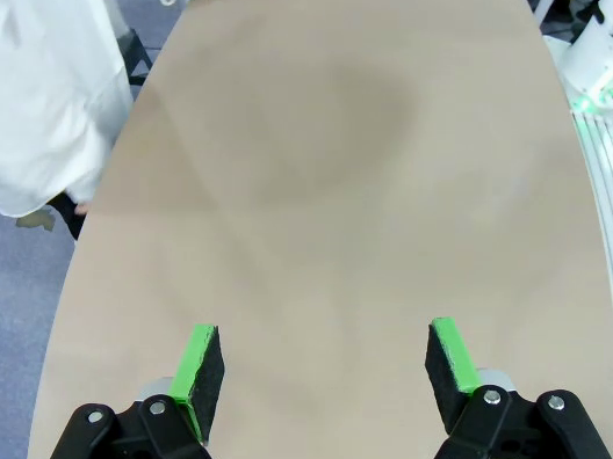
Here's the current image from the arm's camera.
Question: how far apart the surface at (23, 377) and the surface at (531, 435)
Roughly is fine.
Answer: ~154 centimeters.

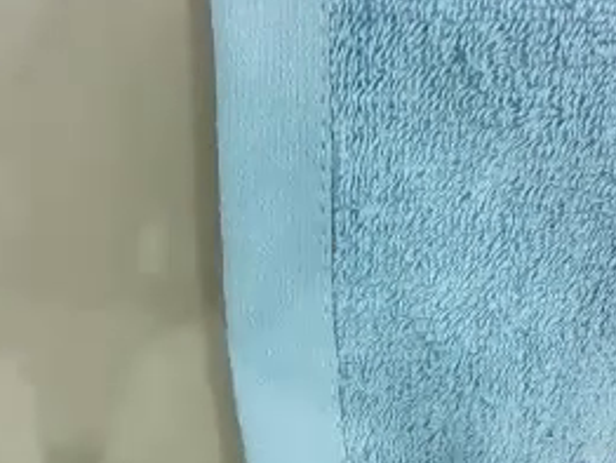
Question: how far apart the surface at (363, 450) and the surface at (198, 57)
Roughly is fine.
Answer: ~8 centimeters.

